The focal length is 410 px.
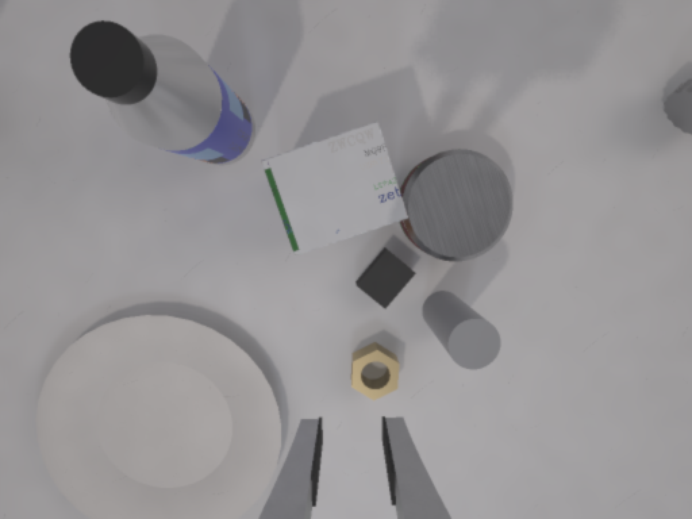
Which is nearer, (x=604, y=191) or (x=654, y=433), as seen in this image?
(x=604, y=191)

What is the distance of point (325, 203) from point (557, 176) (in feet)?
0.697

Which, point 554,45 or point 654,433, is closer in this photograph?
point 554,45

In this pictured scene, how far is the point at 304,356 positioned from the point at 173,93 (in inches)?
9.27

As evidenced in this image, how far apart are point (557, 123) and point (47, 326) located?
0.459 meters

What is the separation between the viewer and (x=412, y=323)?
0.359m

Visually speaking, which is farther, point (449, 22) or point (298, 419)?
point (298, 419)

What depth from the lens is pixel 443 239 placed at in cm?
31.4

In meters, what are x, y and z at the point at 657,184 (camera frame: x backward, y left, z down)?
(-0.346, -0.260, -0.063)

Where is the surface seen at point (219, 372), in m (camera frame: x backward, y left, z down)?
(-0.352, 0.107, 0.096)

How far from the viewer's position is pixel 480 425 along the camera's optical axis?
373 millimetres

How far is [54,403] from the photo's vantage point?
349 mm

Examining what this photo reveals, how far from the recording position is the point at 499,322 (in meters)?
0.360

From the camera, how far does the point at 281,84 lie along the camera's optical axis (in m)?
0.330

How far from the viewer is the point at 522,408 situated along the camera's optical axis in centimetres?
37.2

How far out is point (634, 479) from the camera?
1.260ft

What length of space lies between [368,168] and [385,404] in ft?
0.725
